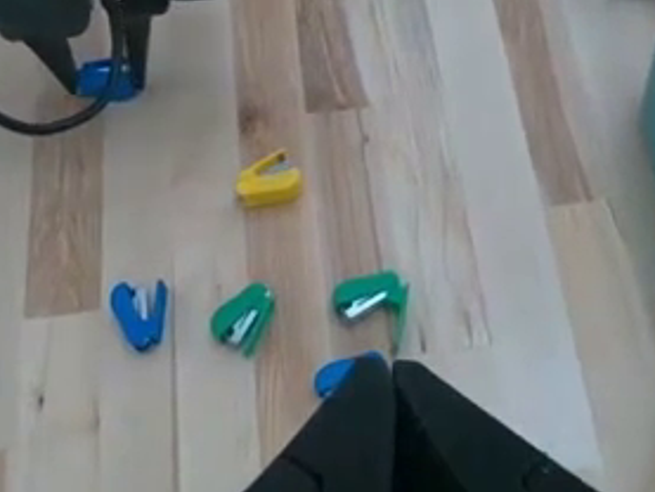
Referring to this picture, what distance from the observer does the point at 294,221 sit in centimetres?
45.8

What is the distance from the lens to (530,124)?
0.473 meters

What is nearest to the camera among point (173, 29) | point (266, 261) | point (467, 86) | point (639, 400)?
point (639, 400)

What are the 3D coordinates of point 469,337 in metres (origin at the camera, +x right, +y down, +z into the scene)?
(0.078, 0.050, 0.422)

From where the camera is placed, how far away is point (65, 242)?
463 mm

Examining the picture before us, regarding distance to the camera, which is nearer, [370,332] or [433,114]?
[370,332]

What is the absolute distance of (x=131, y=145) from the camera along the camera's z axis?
48.7 centimetres

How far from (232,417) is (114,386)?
0.230 feet

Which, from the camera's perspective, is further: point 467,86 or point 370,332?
point 467,86

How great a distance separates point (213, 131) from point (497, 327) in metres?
0.213

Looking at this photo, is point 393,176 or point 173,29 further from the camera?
point 173,29

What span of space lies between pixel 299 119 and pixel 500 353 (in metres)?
0.191

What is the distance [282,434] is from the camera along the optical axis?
408 mm

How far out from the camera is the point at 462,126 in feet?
1.562

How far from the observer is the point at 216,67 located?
1.664 ft

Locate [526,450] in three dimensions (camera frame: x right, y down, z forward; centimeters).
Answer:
(1.9, 2.0, 7.5)

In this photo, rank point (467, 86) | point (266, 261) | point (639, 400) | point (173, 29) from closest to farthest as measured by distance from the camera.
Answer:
point (639, 400), point (266, 261), point (467, 86), point (173, 29)

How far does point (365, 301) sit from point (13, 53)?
0.305 m

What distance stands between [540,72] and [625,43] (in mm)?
59

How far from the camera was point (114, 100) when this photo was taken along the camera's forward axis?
49.9cm

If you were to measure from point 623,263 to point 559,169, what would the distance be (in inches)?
2.67

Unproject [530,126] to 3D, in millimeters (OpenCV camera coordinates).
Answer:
(124, -73, 473)

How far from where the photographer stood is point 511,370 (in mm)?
413
